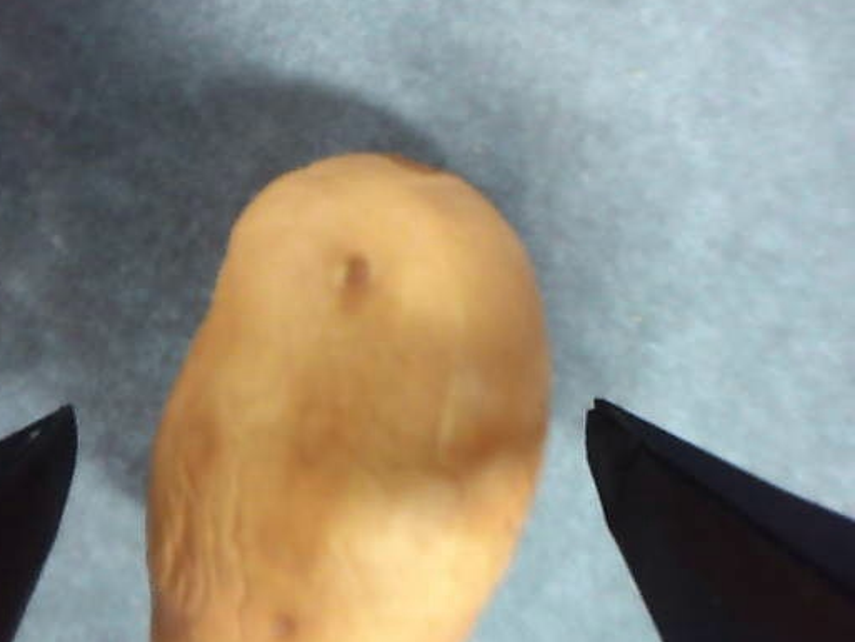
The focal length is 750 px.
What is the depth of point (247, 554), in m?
0.102
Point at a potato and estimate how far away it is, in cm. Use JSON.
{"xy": [355, 409], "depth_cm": 9.8}
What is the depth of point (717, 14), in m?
0.137
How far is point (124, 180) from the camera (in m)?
0.143
